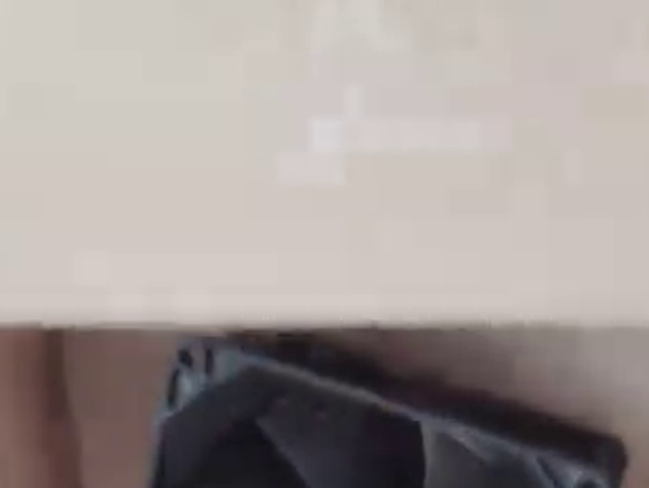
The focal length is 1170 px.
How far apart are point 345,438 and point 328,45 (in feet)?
0.35

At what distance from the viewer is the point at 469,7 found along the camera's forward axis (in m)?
0.14

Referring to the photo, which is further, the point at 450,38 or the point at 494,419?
the point at 494,419

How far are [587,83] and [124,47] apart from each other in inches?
2.42

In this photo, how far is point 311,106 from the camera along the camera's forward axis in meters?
0.15

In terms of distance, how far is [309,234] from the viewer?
0.513ft

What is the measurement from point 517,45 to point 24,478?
17.1 cm

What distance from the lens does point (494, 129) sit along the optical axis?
143 mm

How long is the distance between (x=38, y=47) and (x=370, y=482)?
0.384 feet

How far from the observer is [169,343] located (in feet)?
0.88

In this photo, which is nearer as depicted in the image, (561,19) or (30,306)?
(561,19)

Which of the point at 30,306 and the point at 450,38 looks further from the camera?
the point at 30,306

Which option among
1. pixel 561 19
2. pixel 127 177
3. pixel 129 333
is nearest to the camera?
pixel 561 19

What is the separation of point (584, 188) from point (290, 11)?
43 mm

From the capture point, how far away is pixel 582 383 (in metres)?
0.23

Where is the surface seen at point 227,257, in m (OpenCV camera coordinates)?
(-0.013, 0.002, 0.162)

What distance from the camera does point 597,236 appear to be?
5.70 inches

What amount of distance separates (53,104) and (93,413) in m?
0.13

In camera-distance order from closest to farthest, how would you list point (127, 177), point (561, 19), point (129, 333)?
point (561, 19) < point (127, 177) < point (129, 333)

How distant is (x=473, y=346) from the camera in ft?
0.80

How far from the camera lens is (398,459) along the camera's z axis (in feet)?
0.76

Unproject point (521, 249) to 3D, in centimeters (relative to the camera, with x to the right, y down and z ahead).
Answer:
(2.5, 0.1, 14.8)

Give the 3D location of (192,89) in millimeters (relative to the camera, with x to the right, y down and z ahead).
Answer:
(-18, -21, 153)
